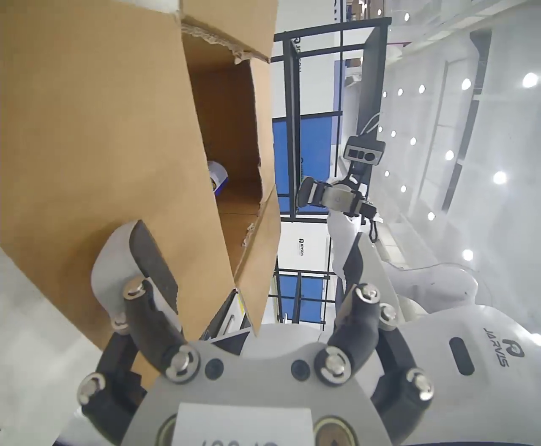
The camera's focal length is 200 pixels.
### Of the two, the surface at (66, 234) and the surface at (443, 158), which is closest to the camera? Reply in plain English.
The surface at (66, 234) is closer to the camera.

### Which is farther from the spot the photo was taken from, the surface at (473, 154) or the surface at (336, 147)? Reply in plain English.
The surface at (473, 154), I'd say.

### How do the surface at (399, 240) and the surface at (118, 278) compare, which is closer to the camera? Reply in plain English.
The surface at (118, 278), it seems.

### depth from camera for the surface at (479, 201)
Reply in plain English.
3.51 m.

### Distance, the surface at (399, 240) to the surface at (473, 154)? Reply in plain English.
That's roughly 2.32 m.

